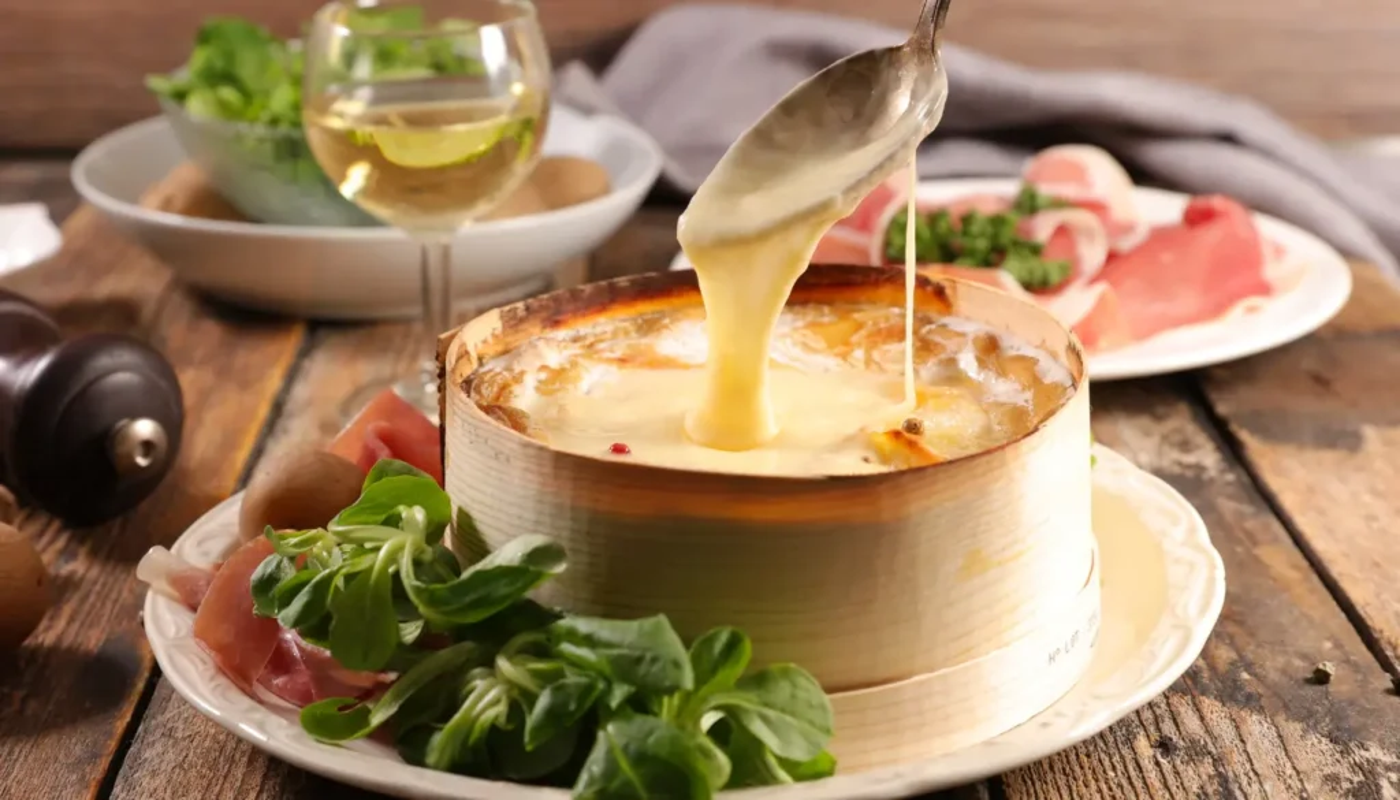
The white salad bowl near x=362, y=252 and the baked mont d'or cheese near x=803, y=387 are 314 millimetres apart.
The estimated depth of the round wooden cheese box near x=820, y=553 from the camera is 589 millimetres.
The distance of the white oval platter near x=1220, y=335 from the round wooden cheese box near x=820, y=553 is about 360 millimetres.
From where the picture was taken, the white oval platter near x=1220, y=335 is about 909 millimetres away.
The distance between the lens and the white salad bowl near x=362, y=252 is 937 millimetres.
